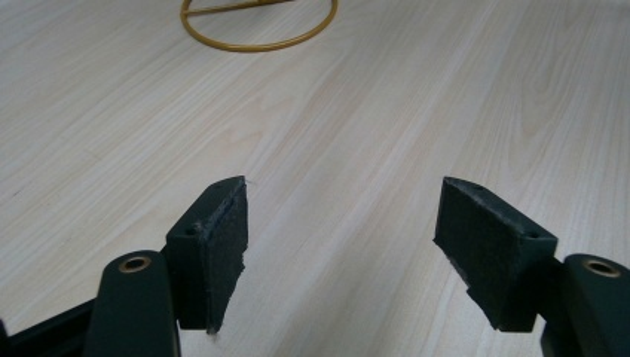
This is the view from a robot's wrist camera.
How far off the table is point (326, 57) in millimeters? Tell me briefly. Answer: Point (326, 57) is 0 millimetres above the table.
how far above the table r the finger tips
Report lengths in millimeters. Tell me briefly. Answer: The fingertips are 81 millimetres off the table.
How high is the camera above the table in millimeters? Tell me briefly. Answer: The lens's height over the table is 180 millimetres.
